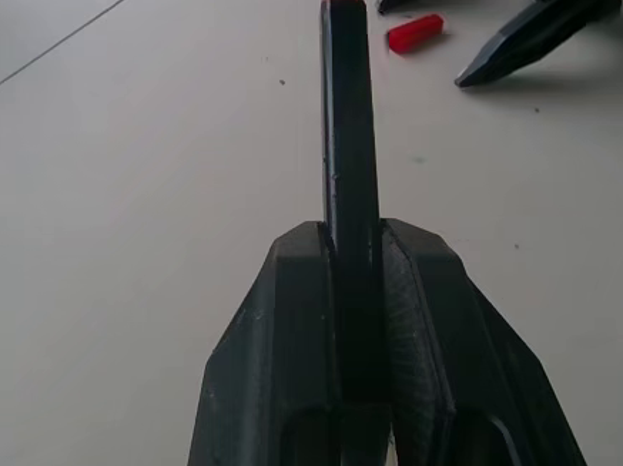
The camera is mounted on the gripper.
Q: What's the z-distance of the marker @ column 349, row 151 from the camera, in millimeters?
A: 97mm
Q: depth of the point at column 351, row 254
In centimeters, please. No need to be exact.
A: 9cm
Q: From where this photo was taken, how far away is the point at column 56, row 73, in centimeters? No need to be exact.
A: 26cm
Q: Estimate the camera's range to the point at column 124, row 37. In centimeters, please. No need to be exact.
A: 28cm
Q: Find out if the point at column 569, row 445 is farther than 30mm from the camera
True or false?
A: true
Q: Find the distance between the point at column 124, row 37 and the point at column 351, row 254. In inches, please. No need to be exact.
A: 9in
